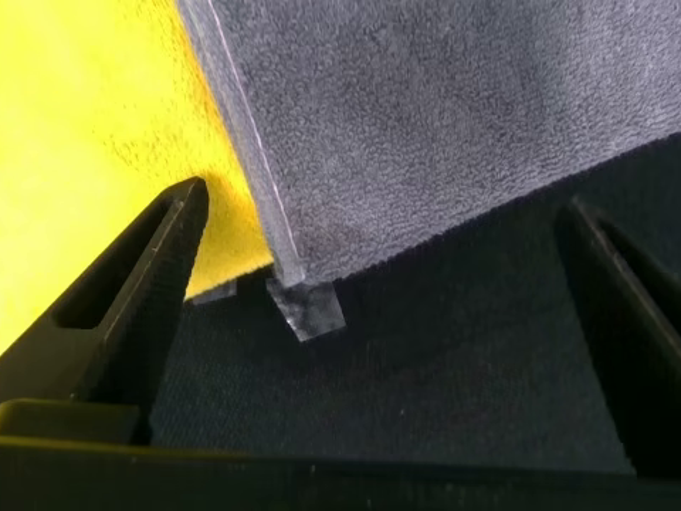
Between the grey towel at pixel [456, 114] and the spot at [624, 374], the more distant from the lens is the grey towel at pixel [456, 114].
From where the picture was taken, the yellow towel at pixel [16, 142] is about 11.0 cm away.
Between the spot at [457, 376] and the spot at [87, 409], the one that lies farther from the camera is the spot at [457, 376].
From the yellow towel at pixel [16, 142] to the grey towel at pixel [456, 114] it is 11.5 cm.
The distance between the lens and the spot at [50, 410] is 6.1 cm.
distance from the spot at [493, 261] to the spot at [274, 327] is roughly 7.5 cm
